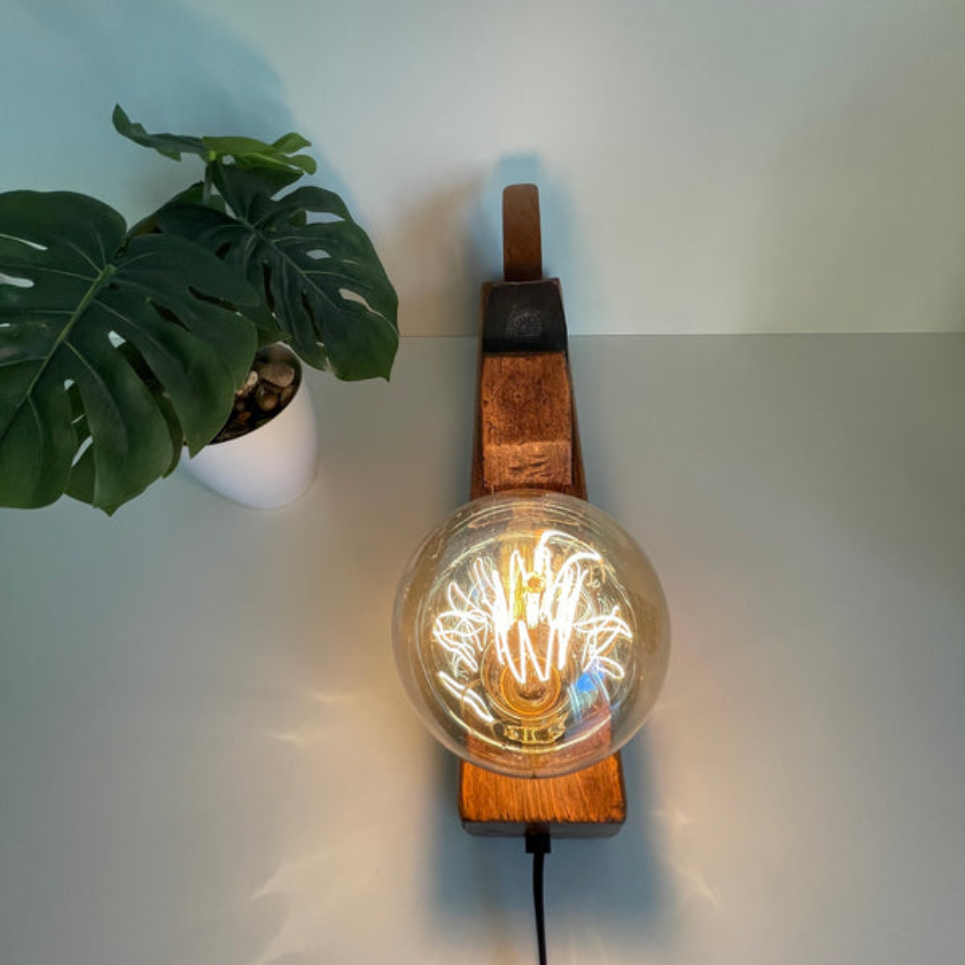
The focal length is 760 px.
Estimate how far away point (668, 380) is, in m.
0.49
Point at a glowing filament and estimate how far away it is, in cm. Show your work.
Pixel: (528, 623)
Endpoints: (443, 648), (618, 607)
Size in pixels = √((618 − 443)² + (648 − 607)²) = 180 px
Actual size ≈ 8.0 cm
Depth = focal length × actual size ÷ size in pixels = 760 × 8.0 ÷ 180 = 33.8 cm
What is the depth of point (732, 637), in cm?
38.9
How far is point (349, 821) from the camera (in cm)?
34.9
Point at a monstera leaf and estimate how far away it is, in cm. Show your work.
Pixel: (299, 266)
Endpoints: (209, 166), (393, 356)
Size in pixels = √((393 − 209)² + (356 − 166)²) = 264 px
Actual size ≈ 12.3 cm
Depth = focal length × actual size ÷ size in pixels = 760 × 12.3 ÷ 264 = 35.4 cm
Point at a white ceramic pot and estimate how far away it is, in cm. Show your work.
Pixel: (266, 454)
Endpoints: (225, 496), (311, 399)
Size in pixels = √((311 − 225)² + (496 − 399)²) = 130 px
Actual size ≈ 6.9 cm
Depth = focal length × actual size ÷ size in pixels = 760 × 6.9 ÷ 130 = 40.3 cm
